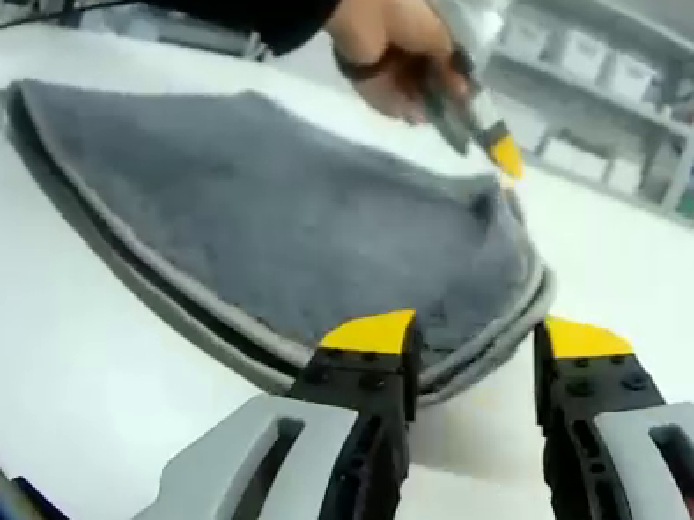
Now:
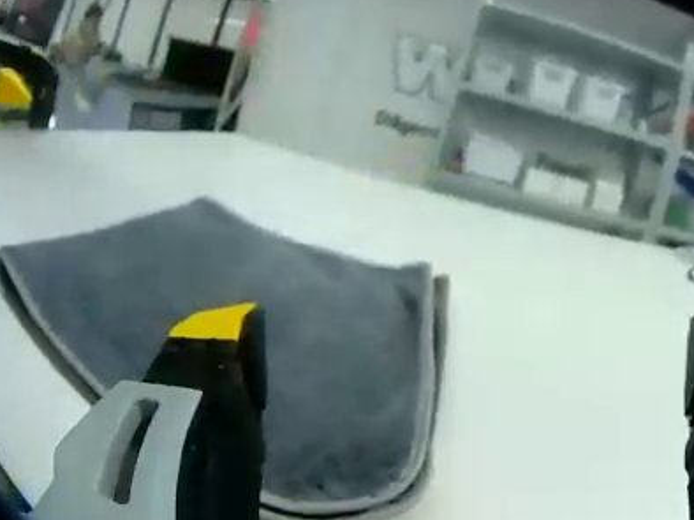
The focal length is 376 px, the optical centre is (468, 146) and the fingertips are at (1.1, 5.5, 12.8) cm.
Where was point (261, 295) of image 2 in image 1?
[318, 181]
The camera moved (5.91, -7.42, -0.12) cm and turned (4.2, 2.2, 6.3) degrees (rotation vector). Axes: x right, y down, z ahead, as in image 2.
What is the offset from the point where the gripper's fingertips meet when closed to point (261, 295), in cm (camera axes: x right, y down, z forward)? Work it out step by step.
In image 1: (318, 181)
Lens distortion: too large to triangulate
Depth by eye ≈ 28.2 cm
Right of the camera ≈ -18.7 cm
Down from the camera ≈ 13.4 cm
From the fingertips = (right, down, depth) - fingertips = (-18.7, 13.4, 28.2) - (1.1, 5.5, 12.8) = (-19.8, 7.9, 15.4) cm
Is that point where the fingertips would close? no
